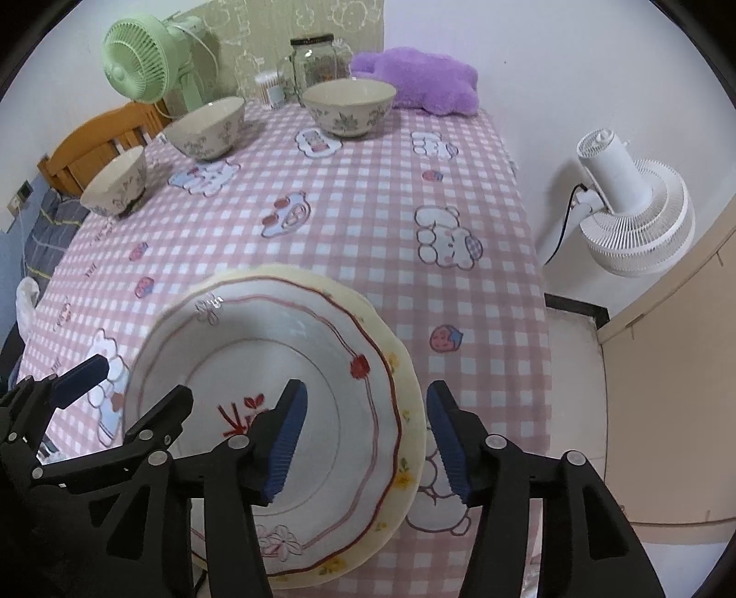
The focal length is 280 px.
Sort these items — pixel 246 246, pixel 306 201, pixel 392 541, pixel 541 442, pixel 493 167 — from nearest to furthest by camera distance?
1. pixel 392 541
2. pixel 541 442
3. pixel 246 246
4. pixel 306 201
5. pixel 493 167

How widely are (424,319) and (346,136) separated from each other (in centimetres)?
29.0

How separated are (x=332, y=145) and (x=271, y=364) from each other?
30.2 centimetres

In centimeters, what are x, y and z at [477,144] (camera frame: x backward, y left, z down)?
(-33.5, -16.2, -24.9)

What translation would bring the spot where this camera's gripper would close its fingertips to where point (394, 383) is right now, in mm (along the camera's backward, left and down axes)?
(-14, -14, -1)

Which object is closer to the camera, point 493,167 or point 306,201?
point 306,201

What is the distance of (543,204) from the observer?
0.595 m

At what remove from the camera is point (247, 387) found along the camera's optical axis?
6.53 inches

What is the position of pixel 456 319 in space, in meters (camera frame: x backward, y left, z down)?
(-0.214, -0.070, 0.003)

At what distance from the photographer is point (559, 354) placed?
940 mm

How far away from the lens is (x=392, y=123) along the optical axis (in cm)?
35.8

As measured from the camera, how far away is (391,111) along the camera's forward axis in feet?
1.246

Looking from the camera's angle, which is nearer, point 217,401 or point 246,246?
point 217,401

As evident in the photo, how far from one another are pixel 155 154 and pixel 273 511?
0.610 meters

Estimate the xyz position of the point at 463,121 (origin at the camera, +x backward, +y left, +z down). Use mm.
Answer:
(-371, -163, -324)

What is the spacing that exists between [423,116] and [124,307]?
49.7 centimetres

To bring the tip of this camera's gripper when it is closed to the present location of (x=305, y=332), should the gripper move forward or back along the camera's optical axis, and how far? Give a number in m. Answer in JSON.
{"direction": "forward", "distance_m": 0.037}

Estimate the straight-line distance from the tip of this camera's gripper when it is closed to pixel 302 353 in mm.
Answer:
59

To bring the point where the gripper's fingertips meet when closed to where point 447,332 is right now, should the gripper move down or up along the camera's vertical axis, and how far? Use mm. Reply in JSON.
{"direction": "up", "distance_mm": 24}

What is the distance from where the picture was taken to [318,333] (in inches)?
6.37

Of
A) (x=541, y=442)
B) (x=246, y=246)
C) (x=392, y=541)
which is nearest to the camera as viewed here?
(x=392, y=541)

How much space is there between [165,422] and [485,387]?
200mm

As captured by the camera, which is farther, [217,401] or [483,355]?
[483,355]

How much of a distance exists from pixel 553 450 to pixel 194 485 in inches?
44.32

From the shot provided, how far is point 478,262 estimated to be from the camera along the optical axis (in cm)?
23.8

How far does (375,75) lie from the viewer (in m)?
0.348

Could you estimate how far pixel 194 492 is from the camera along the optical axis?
0.062 m
